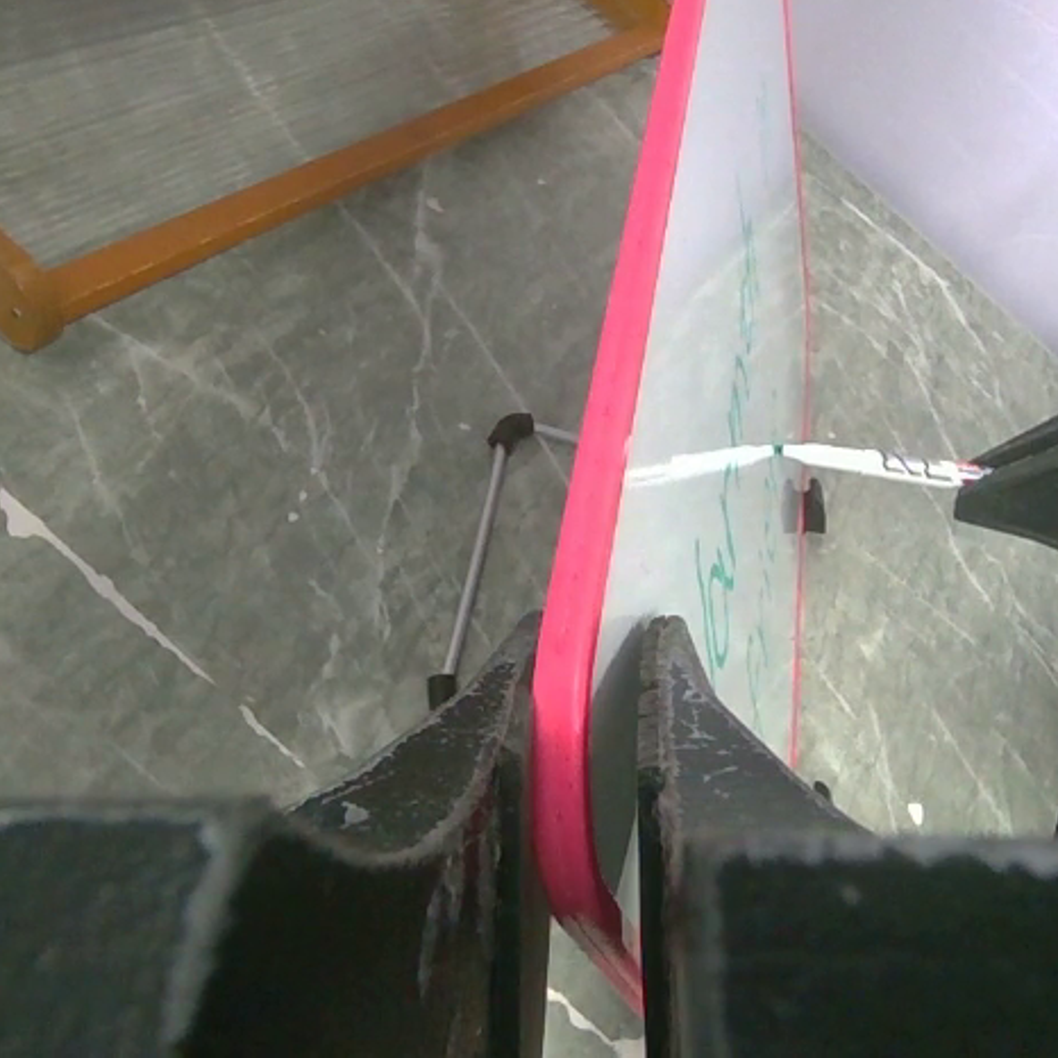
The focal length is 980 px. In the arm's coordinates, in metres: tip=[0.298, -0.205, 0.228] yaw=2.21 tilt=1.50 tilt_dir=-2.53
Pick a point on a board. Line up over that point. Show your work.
Board: pixel (677, 548)
Going straight down, the gripper lands at: (604, 634)
Gap right in the picture ≈ 0.010 m
Gap up in the picture ≈ 0.015 m
Picture right, in the arm's axes = (cos(yaw), sin(yaw)) = (cos(2.21), sin(2.21)) = (-0.597, 0.803)
Picture up, in the arm's axes = (-sin(yaw), cos(yaw)) = (-0.803, -0.597)
Move = gap right · picture right + gap up · picture up = 0.010 · (-0.597, 0.803) + 0.015 · (-0.803, -0.597) = (-0.018, -0.001) m
Target = tip + move = (0.298, -0.205) + (-0.018, -0.001) = (0.280, -0.206) m
Distance to move = √((-0.018)² + (-0.001)²) = 0.018 m
Already lined up (within 0.02 m)? 0.018 < 0.02, so yes
